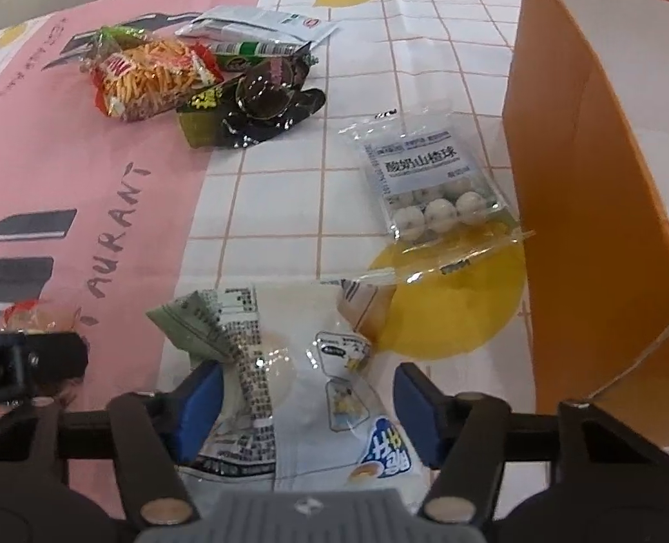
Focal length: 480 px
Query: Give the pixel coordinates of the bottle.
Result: There isn't a bottle in this view.
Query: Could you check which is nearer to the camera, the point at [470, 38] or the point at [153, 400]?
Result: The point at [153, 400] is nearer the lens.
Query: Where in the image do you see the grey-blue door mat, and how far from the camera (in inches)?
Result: I don't see the grey-blue door mat anywhere in the frame.
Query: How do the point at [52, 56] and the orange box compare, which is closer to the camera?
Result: That would be the orange box.
